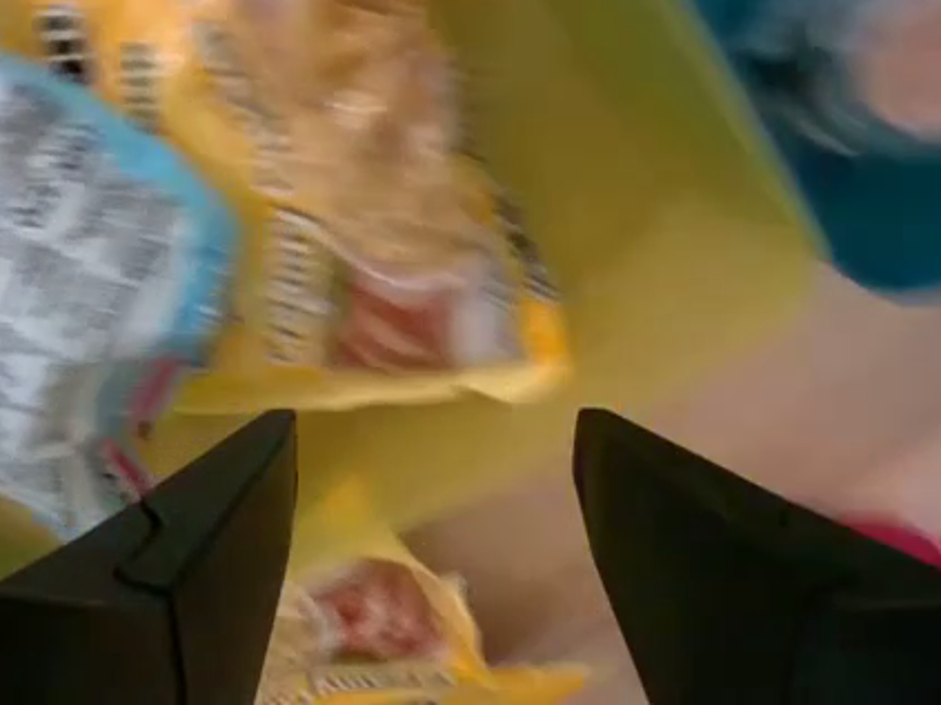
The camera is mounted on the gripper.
What does the arm have to do, in the gripper's frame, to bring its fingertips to the yellow tray at (670, 196) in inches? Right 2.9 inches, up 0.7 inches, forward 4.2 inches
